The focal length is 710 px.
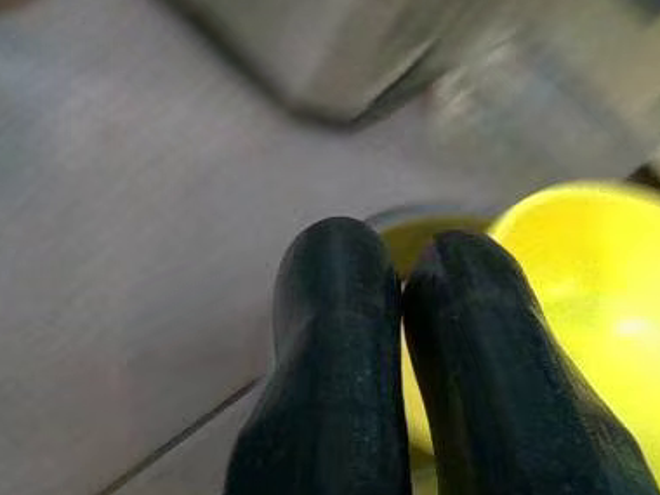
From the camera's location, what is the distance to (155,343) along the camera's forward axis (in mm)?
179

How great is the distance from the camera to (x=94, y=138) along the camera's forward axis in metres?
0.207

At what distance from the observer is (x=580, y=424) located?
0.202ft

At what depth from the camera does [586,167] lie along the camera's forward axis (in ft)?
0.866

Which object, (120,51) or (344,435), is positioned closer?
(344,435)

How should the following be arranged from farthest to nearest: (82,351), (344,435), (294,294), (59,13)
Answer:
1. (59,13)
2. (82,351)
3. (294,294)
4. (344,435)

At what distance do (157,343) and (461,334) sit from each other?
122 millimetres

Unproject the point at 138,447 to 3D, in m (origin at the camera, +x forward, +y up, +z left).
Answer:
(0.163, -0.046, 0.044)

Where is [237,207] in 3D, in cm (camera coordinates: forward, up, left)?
(21.4, 1.2, 2.8)

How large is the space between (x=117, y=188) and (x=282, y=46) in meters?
0.074

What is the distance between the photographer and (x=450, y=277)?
0.273 ft

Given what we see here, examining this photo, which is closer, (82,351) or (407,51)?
(82,351)

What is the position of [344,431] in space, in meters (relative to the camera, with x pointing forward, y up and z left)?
(0.061, -0.016, -0.001)

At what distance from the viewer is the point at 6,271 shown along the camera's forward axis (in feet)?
0.572

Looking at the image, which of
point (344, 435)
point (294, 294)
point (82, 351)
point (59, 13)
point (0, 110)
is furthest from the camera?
point (59, 13)

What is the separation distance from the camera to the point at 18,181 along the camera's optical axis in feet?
0.621

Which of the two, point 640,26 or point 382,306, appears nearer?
point 382,306

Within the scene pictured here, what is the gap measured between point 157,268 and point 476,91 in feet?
0.467

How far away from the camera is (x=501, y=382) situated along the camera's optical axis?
2.56 inches

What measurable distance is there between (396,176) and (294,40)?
59 millimetres

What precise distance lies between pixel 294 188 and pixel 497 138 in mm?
88

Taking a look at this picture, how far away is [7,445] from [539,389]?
0.130m

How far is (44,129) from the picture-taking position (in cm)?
20.2
